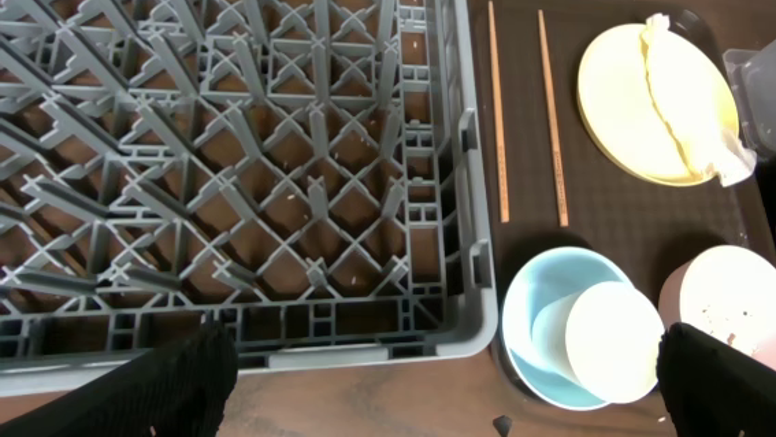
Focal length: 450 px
For the next grasp on the small white cup @ <617, 341>, shift left or shift right? Reply in plain English. The side of the gripper that the small white cup @ <617, 341> is on is the right.
Tell me the along-axis distance from the gripper's tips to the small white cup @ <617, 341>. Measure in cm. Reply in plain English. The approach depth from the fingertips to the small white cup @ <617, 341> is about 15.1 cm.
